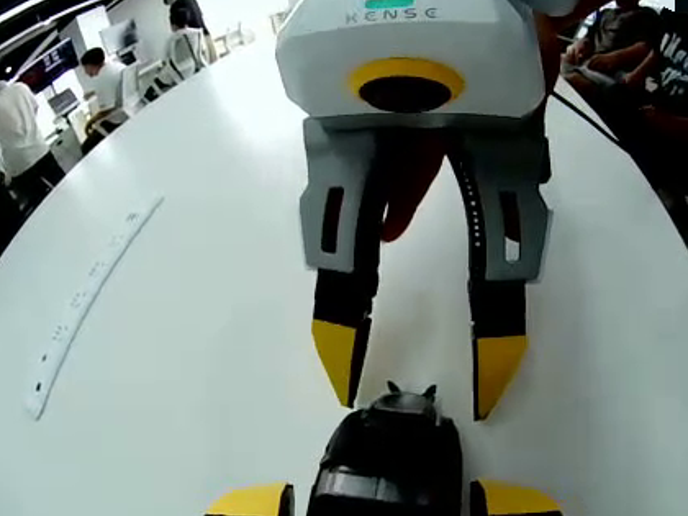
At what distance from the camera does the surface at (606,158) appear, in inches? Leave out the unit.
11.9

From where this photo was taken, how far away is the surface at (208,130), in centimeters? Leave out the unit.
53.5

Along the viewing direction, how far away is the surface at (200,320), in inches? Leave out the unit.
9.5

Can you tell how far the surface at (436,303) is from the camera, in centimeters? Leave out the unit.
20.9

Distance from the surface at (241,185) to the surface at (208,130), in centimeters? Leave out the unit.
25.4

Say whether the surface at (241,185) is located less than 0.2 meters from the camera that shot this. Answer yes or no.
No.

